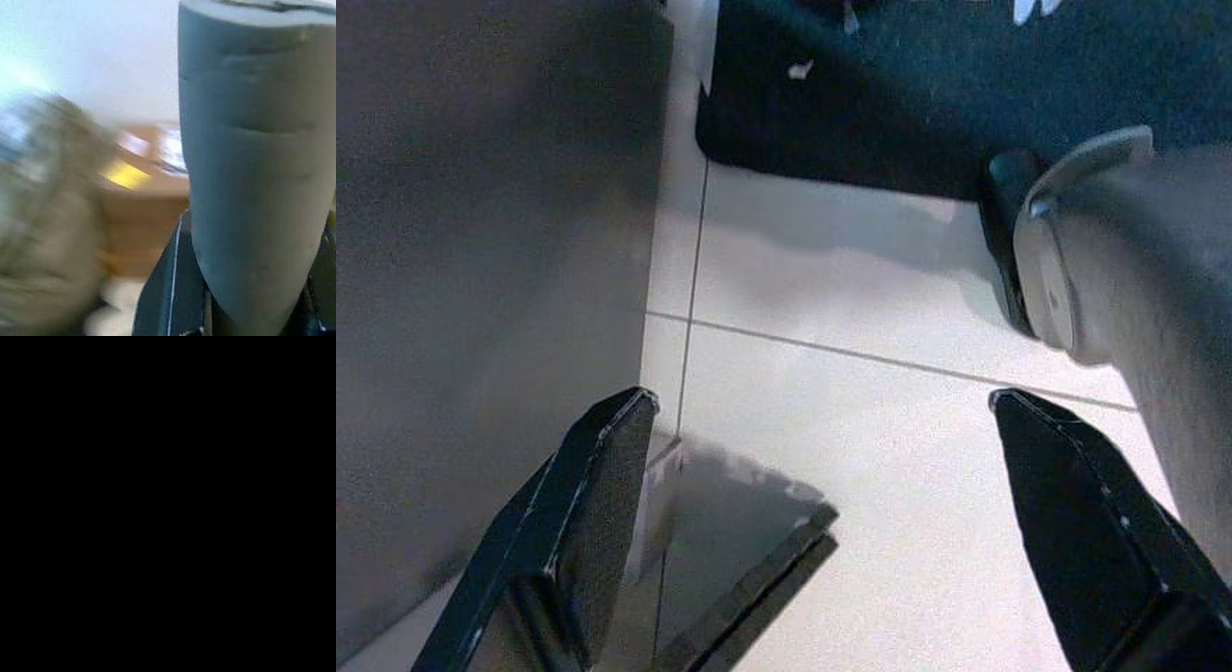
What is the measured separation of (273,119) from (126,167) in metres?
0.933

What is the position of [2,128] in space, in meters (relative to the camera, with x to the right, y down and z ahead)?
(-0.352, -0.087, 0.875)

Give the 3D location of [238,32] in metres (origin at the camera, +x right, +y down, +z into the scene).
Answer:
(0.011, -0.021, 0.061)

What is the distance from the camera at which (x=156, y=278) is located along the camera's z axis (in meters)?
0.075

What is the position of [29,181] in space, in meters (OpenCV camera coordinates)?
(-0.294, 0.028, 0.867)

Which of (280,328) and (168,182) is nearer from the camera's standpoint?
(280,328)

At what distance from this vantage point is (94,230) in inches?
37.37

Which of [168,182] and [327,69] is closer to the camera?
[327,69]

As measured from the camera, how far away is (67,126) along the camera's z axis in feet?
3.356

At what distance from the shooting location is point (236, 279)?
62 mm

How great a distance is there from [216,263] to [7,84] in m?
1.041

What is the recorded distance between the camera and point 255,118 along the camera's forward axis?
66 mm

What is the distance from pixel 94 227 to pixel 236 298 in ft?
2.980

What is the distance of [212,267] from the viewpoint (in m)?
0.064

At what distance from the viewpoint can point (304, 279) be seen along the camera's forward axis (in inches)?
2.61

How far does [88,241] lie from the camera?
0.939 m

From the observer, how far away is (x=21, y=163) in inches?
33.57
